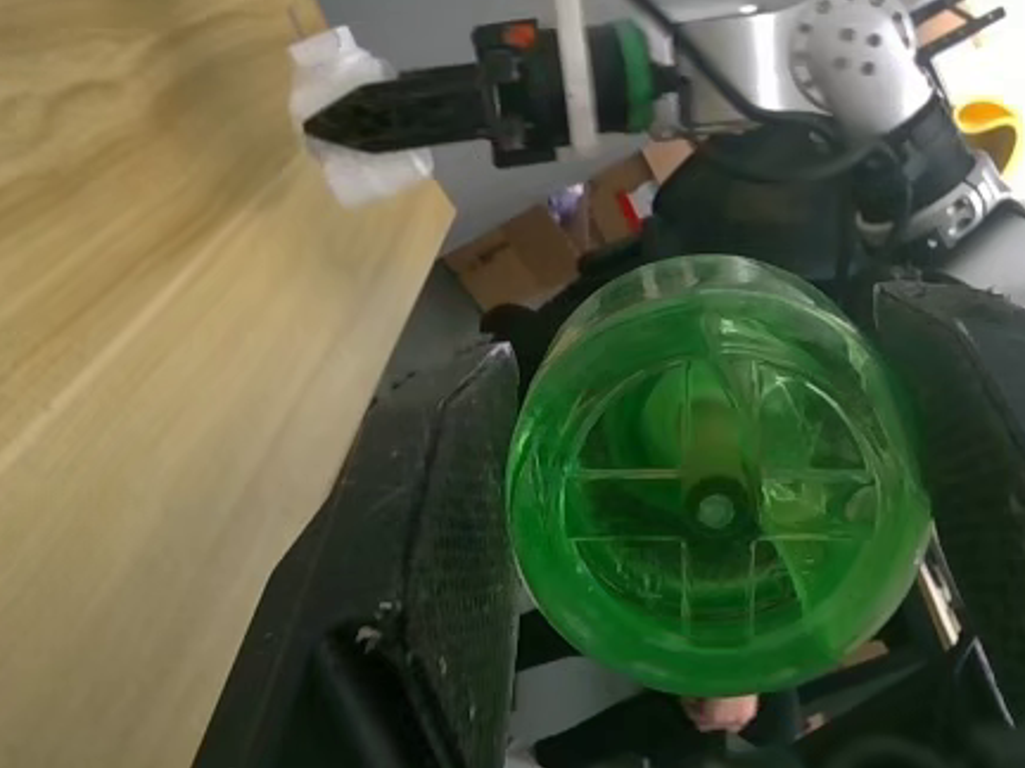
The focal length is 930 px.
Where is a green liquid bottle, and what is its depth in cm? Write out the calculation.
Pixel: (722, 508)
Endpoints: (655, 263), (762, 691)
Size in the image = √((762 - 655)² + (691 - 263)²) = 441 px
Actual size ≈ 4.7 cm
Depth = focal length · actual size / size in the image = 930 · 4.7 / 441 = 9.9 cm
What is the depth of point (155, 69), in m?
0.43
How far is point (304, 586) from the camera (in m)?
0.06
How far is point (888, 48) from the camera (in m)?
0.39
